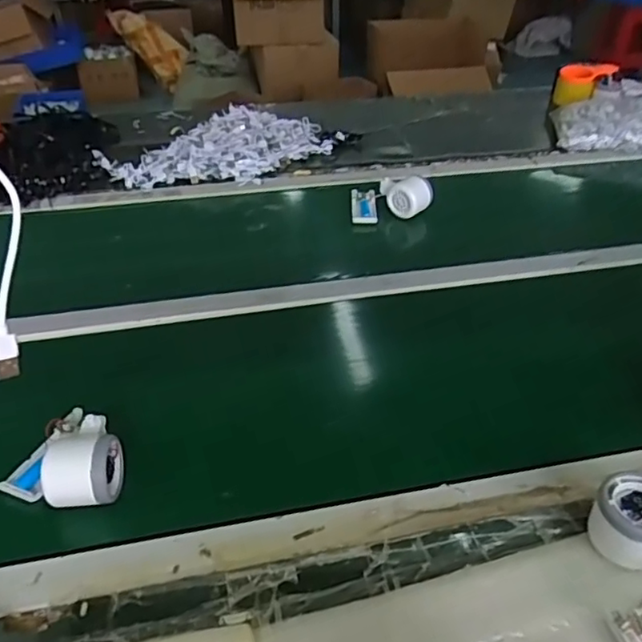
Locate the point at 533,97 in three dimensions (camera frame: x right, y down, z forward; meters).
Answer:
(0.494, -0.520, 1.358)

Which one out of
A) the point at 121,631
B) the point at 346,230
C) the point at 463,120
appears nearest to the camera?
the point at 121,631

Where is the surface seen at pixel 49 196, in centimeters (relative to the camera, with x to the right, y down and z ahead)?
(-45.4, -20.8, 97.6)

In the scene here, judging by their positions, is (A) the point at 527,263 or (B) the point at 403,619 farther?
(A) the point at 527,263

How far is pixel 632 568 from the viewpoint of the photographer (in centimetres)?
45.3

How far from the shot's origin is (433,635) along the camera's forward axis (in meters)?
0.427

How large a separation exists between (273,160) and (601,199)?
2.222 feet

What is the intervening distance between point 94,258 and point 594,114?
3.173ft

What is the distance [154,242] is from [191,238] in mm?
57

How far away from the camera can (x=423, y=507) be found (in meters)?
0.516

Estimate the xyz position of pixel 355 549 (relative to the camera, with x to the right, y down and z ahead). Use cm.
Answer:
(2.9, 18.7, 47.8)

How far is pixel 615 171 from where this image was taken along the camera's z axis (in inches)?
45.75

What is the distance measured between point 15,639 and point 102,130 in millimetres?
1036

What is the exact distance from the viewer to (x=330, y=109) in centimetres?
138.5

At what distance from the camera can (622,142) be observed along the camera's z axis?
1.122 metres

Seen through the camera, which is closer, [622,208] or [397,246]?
[397,246]

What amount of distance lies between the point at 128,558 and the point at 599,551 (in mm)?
379

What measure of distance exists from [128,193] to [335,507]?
71.3 centimetres

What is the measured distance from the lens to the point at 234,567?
18.43 inches

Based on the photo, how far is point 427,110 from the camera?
1.333m

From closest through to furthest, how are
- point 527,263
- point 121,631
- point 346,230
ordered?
1. point 121,631
2. point 527,263
3. point 346,230

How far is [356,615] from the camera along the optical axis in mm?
435
